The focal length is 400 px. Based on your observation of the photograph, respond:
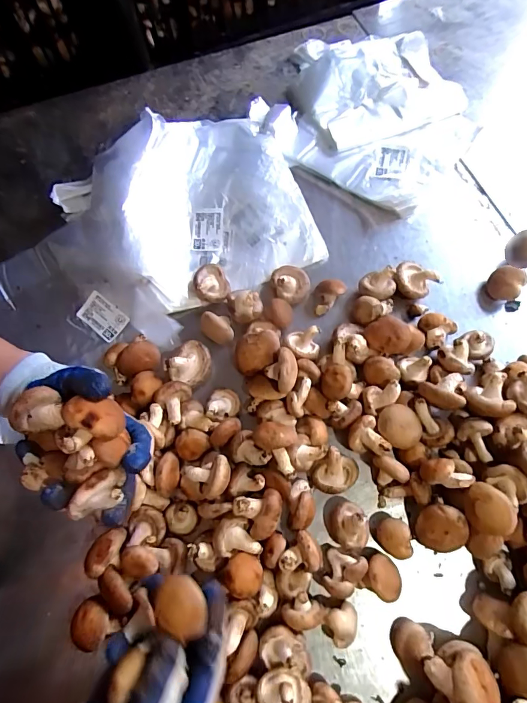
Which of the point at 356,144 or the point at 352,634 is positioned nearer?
the point at 352,634

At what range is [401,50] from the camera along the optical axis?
2.144ft

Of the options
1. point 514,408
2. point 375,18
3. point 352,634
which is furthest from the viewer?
point 375,18

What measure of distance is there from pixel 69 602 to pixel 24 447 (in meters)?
0.195

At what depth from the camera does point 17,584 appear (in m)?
0.419

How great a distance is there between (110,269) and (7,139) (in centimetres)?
33.9

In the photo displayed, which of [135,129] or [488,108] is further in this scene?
[488,108]

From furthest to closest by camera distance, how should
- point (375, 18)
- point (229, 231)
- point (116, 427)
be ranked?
point (375, 18) > point (229, 231) > point (116, 427)

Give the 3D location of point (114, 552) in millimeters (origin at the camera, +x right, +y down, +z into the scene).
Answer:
(-146, 197, 393)

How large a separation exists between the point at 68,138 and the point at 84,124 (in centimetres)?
3.5

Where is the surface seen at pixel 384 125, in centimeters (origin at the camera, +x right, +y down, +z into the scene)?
(18.1, -34.0, 61.2)

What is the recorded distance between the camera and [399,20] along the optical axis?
0.716m

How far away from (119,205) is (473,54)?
634 mm

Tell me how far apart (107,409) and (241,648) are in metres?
0.254

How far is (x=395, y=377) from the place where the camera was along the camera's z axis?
18.12 inches

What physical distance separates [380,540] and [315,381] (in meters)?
0.179

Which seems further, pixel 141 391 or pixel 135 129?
pixel 135 129

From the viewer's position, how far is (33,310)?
0.528 m

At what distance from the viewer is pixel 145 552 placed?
38.9 cm

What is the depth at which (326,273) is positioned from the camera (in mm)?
559

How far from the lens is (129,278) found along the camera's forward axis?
50.5 cm

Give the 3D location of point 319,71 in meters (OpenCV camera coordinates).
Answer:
(0.089, -0.442, 0.638)

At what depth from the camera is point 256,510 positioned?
40.0 centimetres
